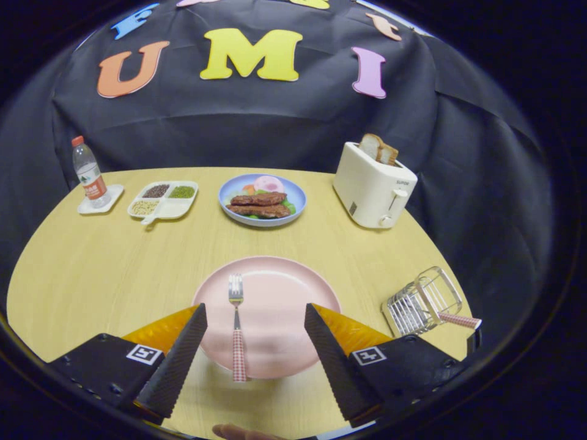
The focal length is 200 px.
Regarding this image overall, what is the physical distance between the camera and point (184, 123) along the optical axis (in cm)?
52.2

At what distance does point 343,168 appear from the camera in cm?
50.5

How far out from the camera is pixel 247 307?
24.6 centimetres

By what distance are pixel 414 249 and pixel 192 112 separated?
0.820 meters

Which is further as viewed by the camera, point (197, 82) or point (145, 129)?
point (145, 129)

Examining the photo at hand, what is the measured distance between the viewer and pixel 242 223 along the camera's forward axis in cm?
39.8

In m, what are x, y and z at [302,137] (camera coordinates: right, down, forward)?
(0.045, -0.351, 0.671)

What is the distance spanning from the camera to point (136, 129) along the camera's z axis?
458 millimetres

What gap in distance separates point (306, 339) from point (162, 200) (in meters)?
0.424

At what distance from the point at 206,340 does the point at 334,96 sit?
84.4 cm

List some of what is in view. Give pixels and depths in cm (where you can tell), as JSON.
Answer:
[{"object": "white toaster", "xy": [373, 186], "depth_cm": 38.5}, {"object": "divided snack tray", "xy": [163, 200], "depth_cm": 37.4}, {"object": "pink plate", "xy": [288, 287], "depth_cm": 28.8}, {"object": "water bottle", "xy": [87, 173]}, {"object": "wire cutlery holder", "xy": [422, 300]}, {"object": "red-checked handle", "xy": [458, 319]}]

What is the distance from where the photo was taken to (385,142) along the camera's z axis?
2.425ft

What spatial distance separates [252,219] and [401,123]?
0.819 meters

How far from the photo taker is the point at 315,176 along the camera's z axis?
2.090 ft

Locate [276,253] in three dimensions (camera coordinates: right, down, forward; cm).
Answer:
(-2.9, 6.9, 35.0)

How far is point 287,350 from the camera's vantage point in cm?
20.0

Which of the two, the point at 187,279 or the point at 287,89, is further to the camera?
the point at 287,89

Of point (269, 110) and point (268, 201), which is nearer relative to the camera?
point (268, 201)
